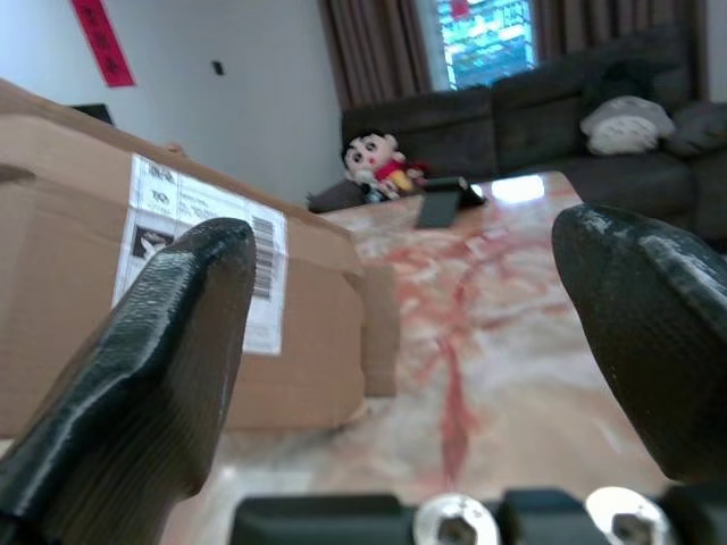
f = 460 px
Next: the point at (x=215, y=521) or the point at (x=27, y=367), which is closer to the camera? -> the point at (x=27, y=367)
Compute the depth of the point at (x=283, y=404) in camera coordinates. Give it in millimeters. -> 273 mm
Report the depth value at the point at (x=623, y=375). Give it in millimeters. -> 78 mm
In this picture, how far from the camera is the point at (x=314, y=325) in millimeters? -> 300 mm
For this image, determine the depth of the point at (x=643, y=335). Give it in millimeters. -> 70 mm
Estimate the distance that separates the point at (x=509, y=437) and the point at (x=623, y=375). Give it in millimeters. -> 194 mm
